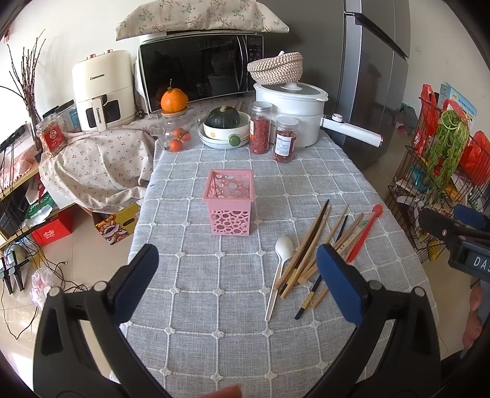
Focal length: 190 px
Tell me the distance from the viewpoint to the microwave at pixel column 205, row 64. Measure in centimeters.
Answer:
52.0 centimeters.
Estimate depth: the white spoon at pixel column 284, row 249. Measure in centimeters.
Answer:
30.3 centimeters.
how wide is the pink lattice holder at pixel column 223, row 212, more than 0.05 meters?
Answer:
Yes.
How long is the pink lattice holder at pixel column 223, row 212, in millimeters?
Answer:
116 millimeters.
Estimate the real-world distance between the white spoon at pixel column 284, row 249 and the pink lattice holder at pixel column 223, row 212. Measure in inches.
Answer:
4.8 inches.
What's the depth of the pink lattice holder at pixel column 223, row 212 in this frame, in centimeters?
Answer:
29.9 centimeters.
